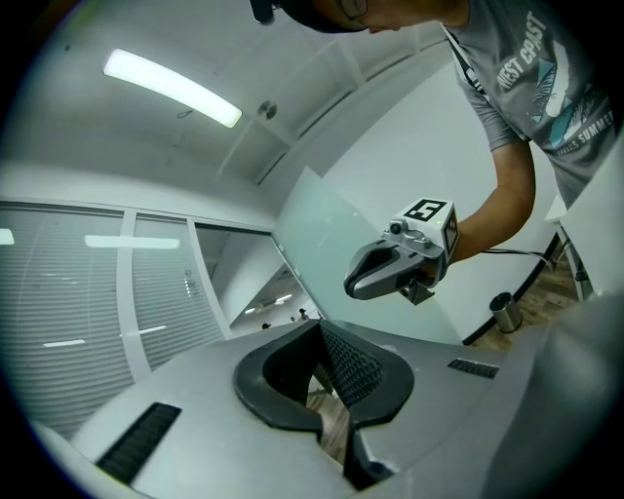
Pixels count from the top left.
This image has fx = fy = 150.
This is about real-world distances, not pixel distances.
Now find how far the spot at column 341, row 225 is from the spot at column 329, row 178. 2.4 feet
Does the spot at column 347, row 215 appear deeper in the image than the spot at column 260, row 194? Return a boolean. False
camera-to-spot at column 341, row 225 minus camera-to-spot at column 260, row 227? -1.3 feet
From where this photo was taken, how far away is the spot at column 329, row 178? 5.3 feet
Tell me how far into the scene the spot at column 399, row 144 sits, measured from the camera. 4.0 feet
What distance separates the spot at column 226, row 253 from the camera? 9.9 feet
